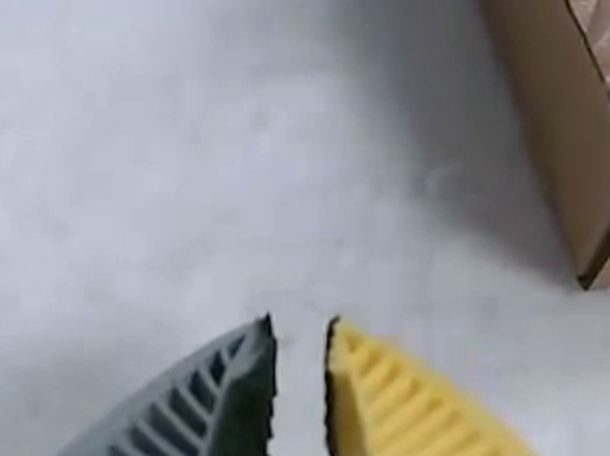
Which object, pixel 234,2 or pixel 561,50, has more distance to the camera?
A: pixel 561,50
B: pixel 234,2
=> B: pixel 234,2
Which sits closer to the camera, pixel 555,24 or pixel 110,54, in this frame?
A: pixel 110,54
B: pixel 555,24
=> B: pixel 555,24
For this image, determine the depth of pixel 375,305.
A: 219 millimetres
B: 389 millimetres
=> A: 219 millimetres
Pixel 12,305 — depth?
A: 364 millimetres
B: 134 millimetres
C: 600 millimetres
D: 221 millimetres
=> D: 221 millimetres
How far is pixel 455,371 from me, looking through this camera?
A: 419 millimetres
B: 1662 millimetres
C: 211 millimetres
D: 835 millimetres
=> C: 211 millimetres
